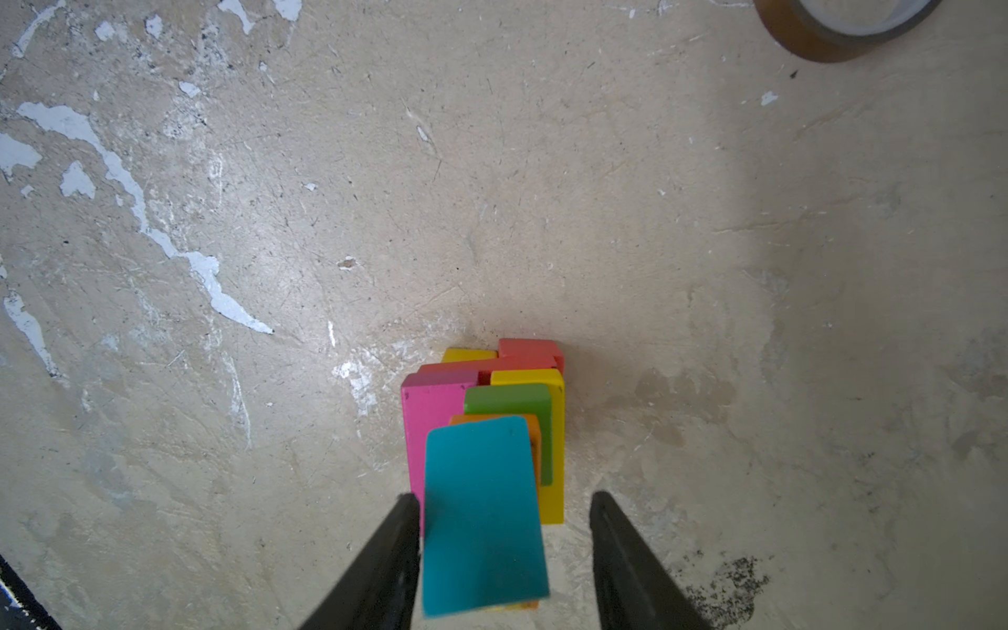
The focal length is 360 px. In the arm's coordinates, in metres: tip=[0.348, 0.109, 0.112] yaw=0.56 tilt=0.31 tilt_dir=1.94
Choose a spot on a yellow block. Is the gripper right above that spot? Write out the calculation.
Yellow block: at (509, 377)
Where the gripper would land: (499, 516)
Offset right in the image ≈ 0.007 m
Offset up in the image ≈ 0.019 m
Image right, in the arm's axes = (cos(yaw), sin(yaw)) = (cos(0.56), sin(0.56)) = (0.847, 0.531)
Image up, in the arm's axes = (-sin(yaw), cos(yaw)) = (-0.531, 0.847)
Move = offset right × image right + offset up × image up = 0.007 × (0.847, 0.531) + 0.019 × (-0.531, 0.847) = (-0.004, 0.020) m
New position = tip + move = (0.348, 0.109) + (-0.004, 0.020) = (0.344, 0.129) m
Distance to move = √((-0.004)² + 0.020²) = 0.02040 m
Lined up (within 0.02 m)? 0.02040 ≥ 0.02, so no
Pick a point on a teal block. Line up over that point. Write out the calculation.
Teal block: at (484, 556)
Where the gripper would land: (499, 516)
Offset right in the image ≈ -0.004 m
Offset up in the image ≈ -0.001 m
Image right, in the arm's axes = (cos(yaw), sin(yaw)) = (cos(0.56), sin(0.56)) = (0.847, 0.531)
Image up, in the arm's axes = (-sin(yaw), cos(yaw)) = (-0.531, 0.847)
Move = offset right × image right + offset up × image up = -0.004 × (0.847, 0.531) + (-0.001) × (-0.531, 0.847) = (-0.003, -0.003) m
New position = tip + move = (0.348, 0.109) + (-0.003, -0.003) = (0.345, 0.106) m
Distance to move = √((-0.003)² + (-0.003)²) = 0.004 m
Lined up to begin with (within 0.02 m)? 0.004 < 0.02, so yes
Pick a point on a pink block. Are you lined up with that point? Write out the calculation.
Pink block: at (432, 392)
Where the gripper would land: (499, 516)
Offset right in the image ≈ -0.022 m
Offset up in the image ≈ 0.016 m
Image right, in the arm's axes = (cos(yaw), sin(yaw)) = (cos(0.56), sin(0.56)) = (0.847, 0.531)
Image up, in the arm's axes = (-sin(yaw), cos(yaw)) = (-0.531, 0.847)
Move = offset right × image right + offset up × image up = -0.022 × (0.847, 0.531) + 0.016 × (-0.531, 0.847) = (-0.027, 0.002) m
New position = tip + move = (0.348, 0.109) + (-0.027, 0.002) = (0.321, 0.111) m
Distance to move = √((-0.027)² + 0.002²) = 0.027 m
Lined up (within 0.02 m)? 0.027 ≥ 0.02, so no
